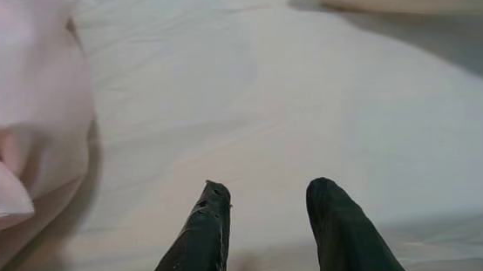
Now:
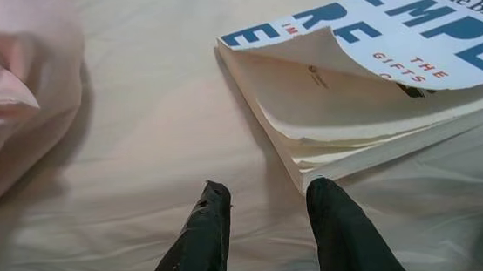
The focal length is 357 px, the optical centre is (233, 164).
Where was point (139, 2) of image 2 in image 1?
[152, 46]
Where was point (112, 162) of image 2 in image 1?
[120, 235]
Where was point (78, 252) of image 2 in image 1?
out of view
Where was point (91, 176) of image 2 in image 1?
[97, 251]
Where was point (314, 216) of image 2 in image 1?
on the gripper
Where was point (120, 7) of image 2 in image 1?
[132, 52]
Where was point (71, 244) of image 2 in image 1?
out of view
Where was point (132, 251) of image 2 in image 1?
out of view
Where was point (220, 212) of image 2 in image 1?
on the gripper
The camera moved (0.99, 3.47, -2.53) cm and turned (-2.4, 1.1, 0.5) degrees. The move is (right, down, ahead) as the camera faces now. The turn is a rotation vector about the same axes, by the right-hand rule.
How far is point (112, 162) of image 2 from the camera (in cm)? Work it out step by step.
Same point in image 1: (120, 235)
Lens distortion: small
Without the rotation = (120, 235) rotated by (2.4, -1.1, -0.5) degrees = (114, 221)
Disparity in y = 221 − 162 = 59 px
Pixels from centre = 221 − 164 = 57 px
Depth = (focal length × move down − pixels from centre × move ahead) / disparity = (357 × 3.47 − 57 × (-2.53)) / 59 = (1238.79 − (-144.21)) / 59 = 1383 / 59 = 23.4 cm
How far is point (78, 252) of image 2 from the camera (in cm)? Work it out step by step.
Same point in image 1: out of view, so can't triangulate
Estimated depth ≈ 25.2 cm
